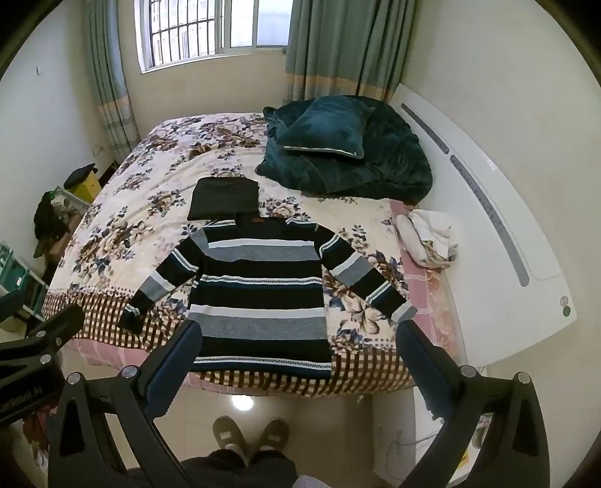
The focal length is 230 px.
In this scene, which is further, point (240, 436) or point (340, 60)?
point (340, 60)

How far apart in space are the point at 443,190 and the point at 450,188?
4.4cm

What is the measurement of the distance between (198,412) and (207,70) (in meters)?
2.120

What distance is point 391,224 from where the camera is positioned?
889mm

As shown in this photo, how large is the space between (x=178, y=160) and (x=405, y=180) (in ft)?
3.682

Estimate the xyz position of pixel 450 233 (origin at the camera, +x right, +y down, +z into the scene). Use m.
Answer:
(0.576, -0.067, 0.744)

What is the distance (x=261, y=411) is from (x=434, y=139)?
146.5 cm

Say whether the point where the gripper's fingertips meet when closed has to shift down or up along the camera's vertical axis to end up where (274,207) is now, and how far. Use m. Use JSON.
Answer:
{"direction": "up", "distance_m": 0.204}

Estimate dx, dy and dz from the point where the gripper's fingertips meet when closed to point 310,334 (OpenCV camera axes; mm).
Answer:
(30, 187, 463)

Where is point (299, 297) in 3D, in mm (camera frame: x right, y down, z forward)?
(-1, 135, 657)

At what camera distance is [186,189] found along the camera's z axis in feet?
2.960

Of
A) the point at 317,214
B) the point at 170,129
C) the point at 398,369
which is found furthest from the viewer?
the point at 170,129

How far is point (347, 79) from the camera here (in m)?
1.295

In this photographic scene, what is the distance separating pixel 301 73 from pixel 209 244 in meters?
1.370

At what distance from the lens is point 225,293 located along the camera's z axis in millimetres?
639

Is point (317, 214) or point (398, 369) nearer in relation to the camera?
point (398, 369)

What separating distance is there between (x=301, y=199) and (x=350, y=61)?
1183 millimetres

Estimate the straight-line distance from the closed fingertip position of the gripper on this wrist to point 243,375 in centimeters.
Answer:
49.9

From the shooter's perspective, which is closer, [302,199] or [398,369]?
[398,369]

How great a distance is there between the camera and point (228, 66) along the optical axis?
1238mm

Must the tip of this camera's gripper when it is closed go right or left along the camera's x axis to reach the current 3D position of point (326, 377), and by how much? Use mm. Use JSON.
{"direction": "right", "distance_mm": 70}

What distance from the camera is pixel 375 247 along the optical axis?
809 mm

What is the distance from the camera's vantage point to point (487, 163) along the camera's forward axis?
584 mm

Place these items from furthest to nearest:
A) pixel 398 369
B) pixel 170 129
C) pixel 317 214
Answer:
pixel 170 129
pixel 317 214
pixel 398 369

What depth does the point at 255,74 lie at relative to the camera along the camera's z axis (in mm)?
1312

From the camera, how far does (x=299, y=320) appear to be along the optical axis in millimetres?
613

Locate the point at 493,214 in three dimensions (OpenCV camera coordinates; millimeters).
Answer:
(650, -122, 561)
